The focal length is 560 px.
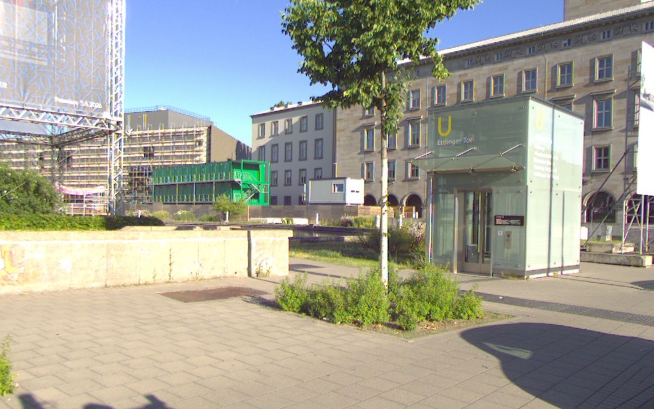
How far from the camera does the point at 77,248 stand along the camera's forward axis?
881 cm

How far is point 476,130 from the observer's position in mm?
14652

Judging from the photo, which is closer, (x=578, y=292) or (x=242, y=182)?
(x=578, y=292)

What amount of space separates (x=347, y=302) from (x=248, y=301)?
1.70 meters

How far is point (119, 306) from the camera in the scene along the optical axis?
7.38 meters

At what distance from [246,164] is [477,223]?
63516 mm

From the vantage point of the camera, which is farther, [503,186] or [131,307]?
[503,186]

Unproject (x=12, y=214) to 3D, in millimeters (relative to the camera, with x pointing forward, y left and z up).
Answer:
(13078, 7644, -234)

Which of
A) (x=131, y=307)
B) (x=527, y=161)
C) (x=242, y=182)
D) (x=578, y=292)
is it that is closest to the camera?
(x=131, y=307)

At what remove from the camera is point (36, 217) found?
44.1ft

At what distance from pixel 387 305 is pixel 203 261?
4470 millimetres

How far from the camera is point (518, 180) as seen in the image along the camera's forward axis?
13.9m

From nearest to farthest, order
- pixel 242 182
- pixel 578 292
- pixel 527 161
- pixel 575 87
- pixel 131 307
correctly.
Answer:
1. pixel 131 307
2. pixel 578 292
3. pixel 527 161
4. pixel 575 87
5. pixel 242 182

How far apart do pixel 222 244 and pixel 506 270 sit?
716 cm

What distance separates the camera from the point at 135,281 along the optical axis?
953 cm

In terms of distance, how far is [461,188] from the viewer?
1510cm

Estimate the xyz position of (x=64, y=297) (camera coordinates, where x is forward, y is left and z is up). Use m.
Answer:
(7.79, 3.79, -1.30)

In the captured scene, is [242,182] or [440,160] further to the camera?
[242,182]

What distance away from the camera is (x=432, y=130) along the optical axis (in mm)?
15515

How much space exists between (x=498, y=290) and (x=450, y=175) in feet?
16.2

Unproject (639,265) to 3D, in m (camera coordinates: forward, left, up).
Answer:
(17.87, -9.48, -1.82)

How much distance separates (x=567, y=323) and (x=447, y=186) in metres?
7.63

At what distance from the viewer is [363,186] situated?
64.9 meters
